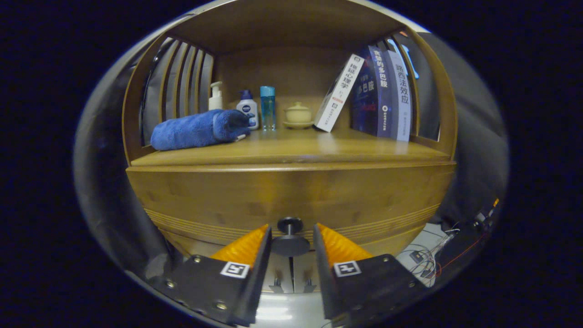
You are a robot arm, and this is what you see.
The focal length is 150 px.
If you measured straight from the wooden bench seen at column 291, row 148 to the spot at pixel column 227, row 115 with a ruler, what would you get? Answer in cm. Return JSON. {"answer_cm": 12.2}
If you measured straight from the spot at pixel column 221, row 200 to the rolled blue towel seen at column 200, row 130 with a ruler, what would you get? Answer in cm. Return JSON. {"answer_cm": 12.4}
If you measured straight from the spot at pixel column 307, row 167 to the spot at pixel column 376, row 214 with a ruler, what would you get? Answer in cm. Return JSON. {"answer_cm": 11.3}
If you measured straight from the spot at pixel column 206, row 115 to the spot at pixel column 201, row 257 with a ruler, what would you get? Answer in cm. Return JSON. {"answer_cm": 21.1}
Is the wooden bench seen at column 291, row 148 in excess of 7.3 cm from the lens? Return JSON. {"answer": true}
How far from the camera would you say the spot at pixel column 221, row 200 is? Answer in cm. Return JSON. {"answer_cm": 13.9}
